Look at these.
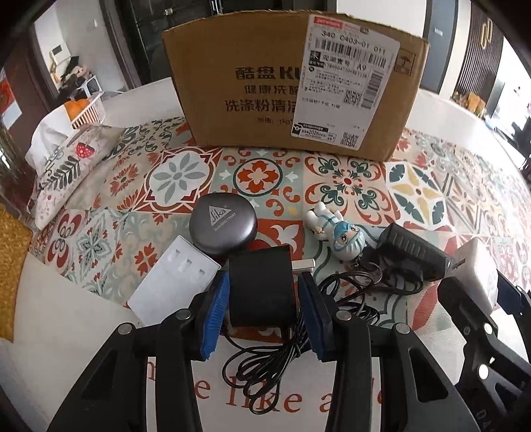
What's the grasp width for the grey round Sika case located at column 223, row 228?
Roughly 5.4cm
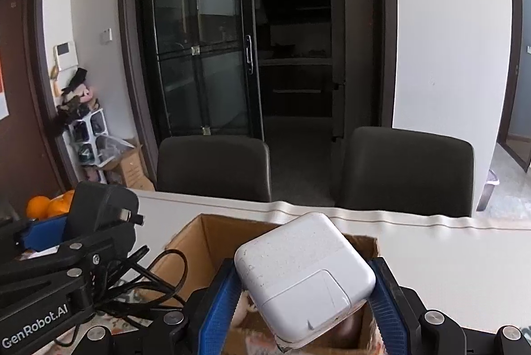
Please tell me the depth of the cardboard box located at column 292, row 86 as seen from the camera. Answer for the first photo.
Roughly 14.7cm
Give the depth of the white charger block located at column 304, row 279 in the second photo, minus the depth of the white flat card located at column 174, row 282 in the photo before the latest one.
-4.2cm
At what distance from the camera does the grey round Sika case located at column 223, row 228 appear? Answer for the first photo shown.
Roughly 14.6cm
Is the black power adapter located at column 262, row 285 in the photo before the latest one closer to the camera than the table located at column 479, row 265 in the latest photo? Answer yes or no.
Yes
